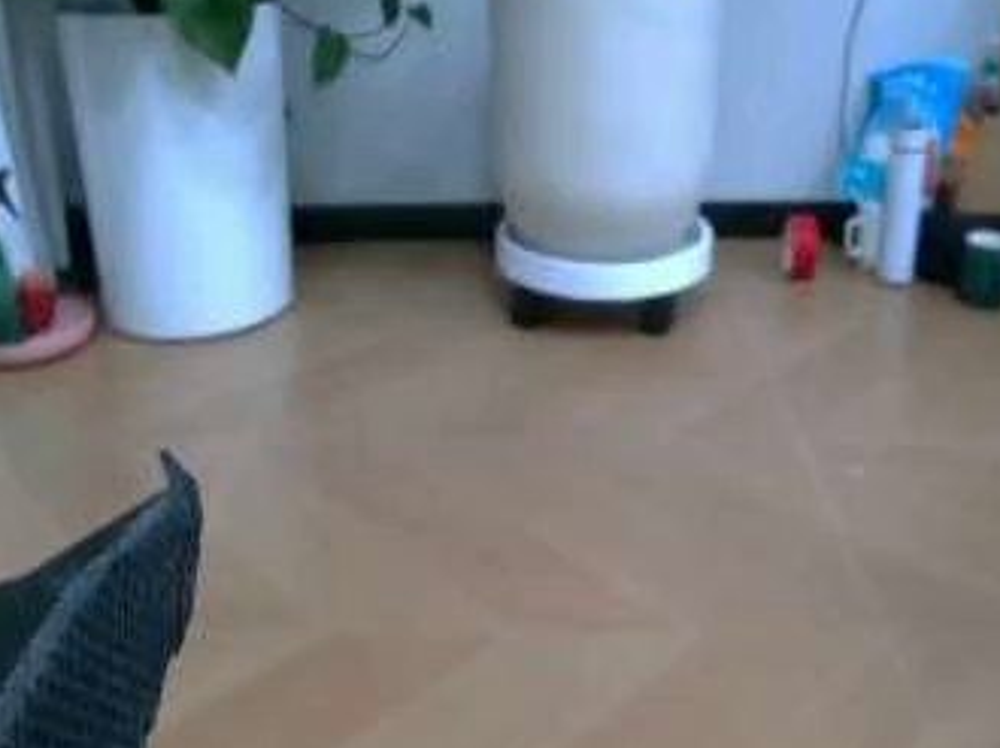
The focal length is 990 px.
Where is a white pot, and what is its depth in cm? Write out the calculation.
Pixel: (183, 143)
Edges: (83, 179), (286, 169)
Size in pixels = sqrt((286 - 83)^2 + (179 - 169)^2) = 203 px
Physical size: about 33.8 cm
Depth = focal length * physical size / size in pixels = 990 * 33.8 / 203 = 164.8 cm
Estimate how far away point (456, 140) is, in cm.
211.8
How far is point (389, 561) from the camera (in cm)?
116.6
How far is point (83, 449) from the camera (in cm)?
140.6
